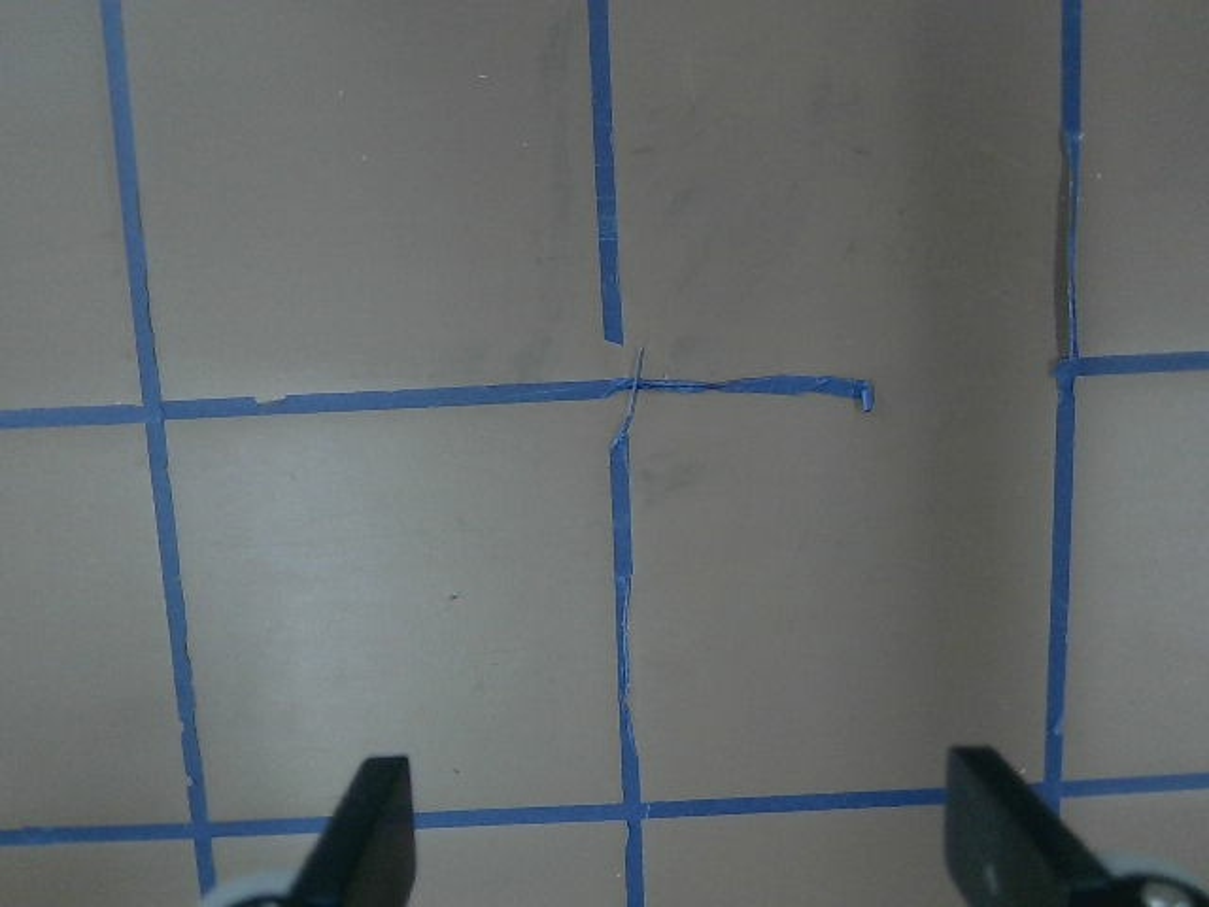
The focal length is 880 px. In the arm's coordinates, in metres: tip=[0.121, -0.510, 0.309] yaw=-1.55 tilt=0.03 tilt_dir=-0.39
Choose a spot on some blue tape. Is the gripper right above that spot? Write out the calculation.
Blue tape: pixel (597, 80)
Spot straight below the gripper: (629, 519)
Offset right in the picture ≈ -0.011 m
Offset up in the picture ≈ 0.225 m
Picture right, in the arm's axes = (cos(yaw), sin(yaw)) = (cos(-1.55), sin(-1.55)) = (0.021, -1.000)
Picture up, in the arm's axes = (-sin(yaw), cos(yaw)) = (1.000, 0.021)
Move = offset right × picture right + offset up × picture up = -0.011 × (0.021, -1.000) + 0.225 × (1.000, 0.021) = (0.225, 0.016) m
Goal = tip + move = (0.121, -0.510) + (0.225, 0.016) = (0.346, -0.494) m
Length of the move = √(0.225² + 0.016²) = 0.226 m
Lined up (within 0.02 m)? 0.226 ≥ 0.02, so no
